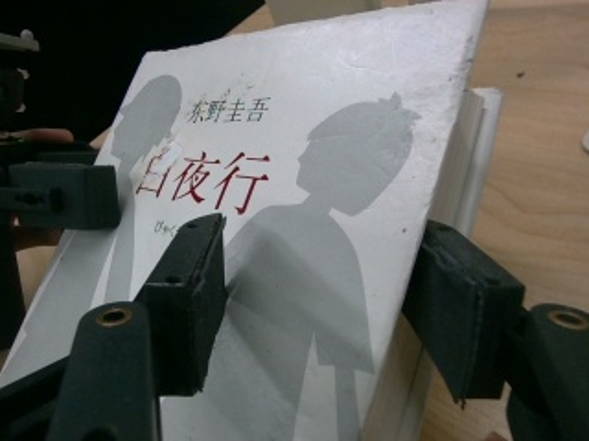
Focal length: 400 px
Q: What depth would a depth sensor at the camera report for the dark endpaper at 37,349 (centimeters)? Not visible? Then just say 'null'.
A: null
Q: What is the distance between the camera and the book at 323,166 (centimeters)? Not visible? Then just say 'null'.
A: around 9.8cm
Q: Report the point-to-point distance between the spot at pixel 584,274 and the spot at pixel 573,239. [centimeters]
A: around 1.6cm
